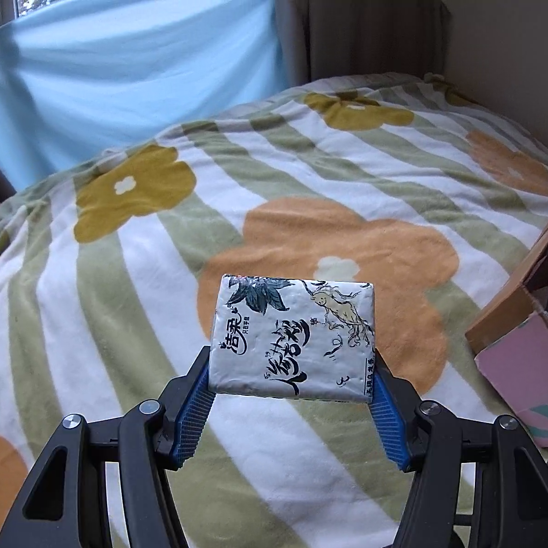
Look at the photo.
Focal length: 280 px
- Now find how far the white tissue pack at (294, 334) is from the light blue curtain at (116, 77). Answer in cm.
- 97.3 cm.
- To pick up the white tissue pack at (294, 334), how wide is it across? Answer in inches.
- 2.4 in.
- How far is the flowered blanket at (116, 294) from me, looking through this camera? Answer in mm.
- 277 mm.
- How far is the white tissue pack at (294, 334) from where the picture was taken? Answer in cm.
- 10.2 cm.
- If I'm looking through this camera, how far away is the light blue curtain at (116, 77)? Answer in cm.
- 58.1 cm.
